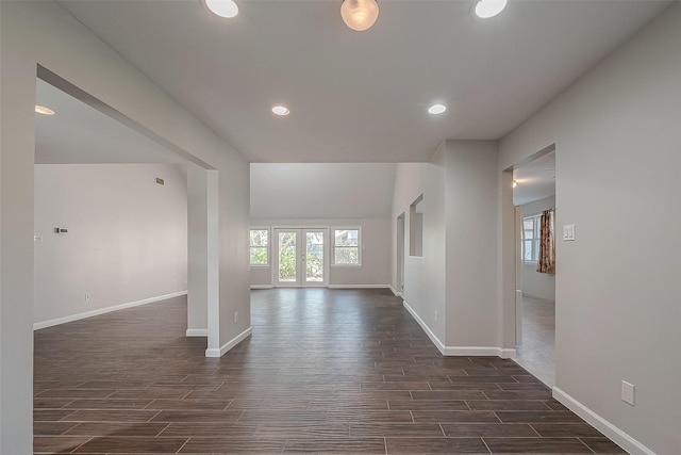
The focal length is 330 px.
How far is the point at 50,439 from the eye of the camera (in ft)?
6.98

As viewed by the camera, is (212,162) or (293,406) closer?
(293,406)

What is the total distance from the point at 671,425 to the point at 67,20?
373cm

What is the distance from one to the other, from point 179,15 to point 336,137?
2.08 m

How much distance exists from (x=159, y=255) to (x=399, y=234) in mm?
5900

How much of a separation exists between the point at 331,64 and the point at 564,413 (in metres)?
2.98

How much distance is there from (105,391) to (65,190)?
433 cm

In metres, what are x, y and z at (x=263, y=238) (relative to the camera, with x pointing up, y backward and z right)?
(-0.32, -9.95, -2.34)

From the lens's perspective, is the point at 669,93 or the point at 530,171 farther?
the point at 530,171

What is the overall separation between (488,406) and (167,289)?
25.4ft

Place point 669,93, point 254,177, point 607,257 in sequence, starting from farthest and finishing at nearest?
point 254,177 > point 607,257 > point 669,93

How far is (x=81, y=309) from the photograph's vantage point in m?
5.76

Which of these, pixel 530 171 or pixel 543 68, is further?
pixel 530 171

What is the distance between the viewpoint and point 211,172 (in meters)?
3.71

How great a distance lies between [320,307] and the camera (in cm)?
668

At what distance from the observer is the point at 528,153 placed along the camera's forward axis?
3078mm

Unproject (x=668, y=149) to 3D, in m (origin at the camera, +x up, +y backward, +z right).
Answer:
(0.41, -1.71, 1.72)

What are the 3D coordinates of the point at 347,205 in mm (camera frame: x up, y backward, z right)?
(637, -9328, 197)

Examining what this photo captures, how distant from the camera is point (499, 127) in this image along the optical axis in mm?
3307

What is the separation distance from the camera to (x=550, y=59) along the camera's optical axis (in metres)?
2.07

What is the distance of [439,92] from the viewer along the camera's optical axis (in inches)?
99.1

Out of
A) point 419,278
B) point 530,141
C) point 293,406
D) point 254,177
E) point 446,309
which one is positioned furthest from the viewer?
point 254,177

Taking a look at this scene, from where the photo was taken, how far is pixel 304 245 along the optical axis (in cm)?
990
